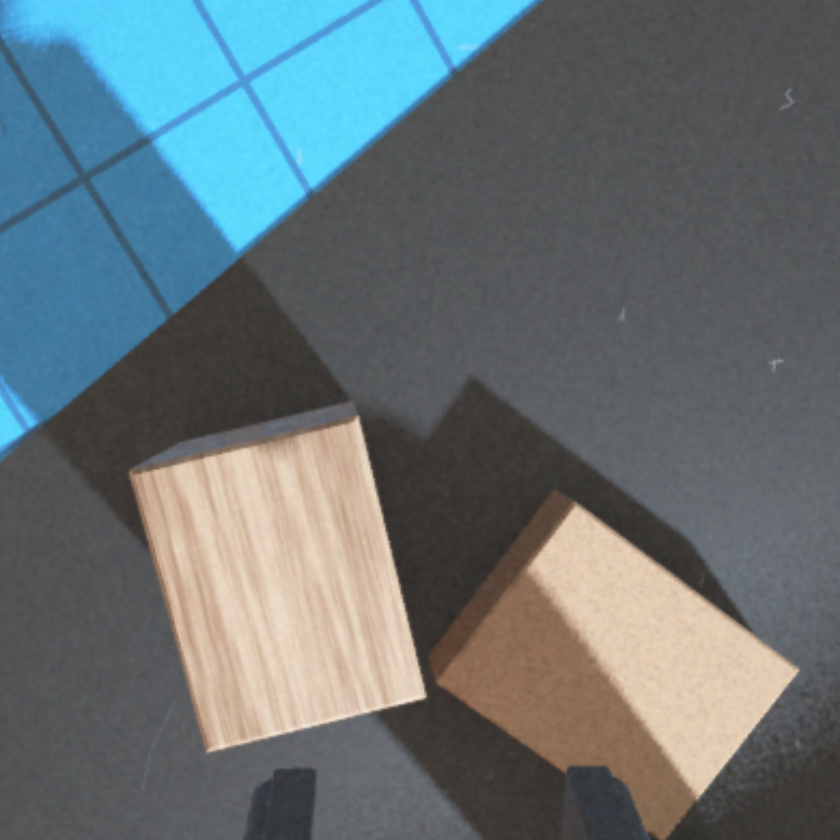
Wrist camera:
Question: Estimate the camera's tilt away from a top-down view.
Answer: About 6°

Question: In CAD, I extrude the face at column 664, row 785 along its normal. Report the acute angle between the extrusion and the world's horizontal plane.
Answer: About 90°

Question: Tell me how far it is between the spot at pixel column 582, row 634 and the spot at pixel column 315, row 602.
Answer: About 0.076 metres

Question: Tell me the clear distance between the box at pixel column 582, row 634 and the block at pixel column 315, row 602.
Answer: About 0.011 metres

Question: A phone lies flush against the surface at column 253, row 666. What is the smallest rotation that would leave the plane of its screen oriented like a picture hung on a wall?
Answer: About 90°

